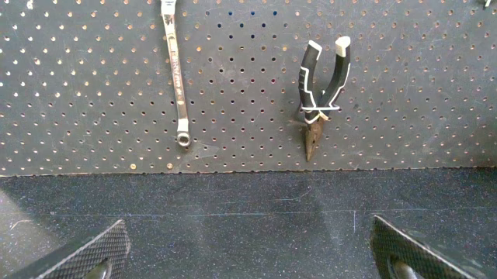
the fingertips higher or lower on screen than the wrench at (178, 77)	lower
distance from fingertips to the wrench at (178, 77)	10 inches
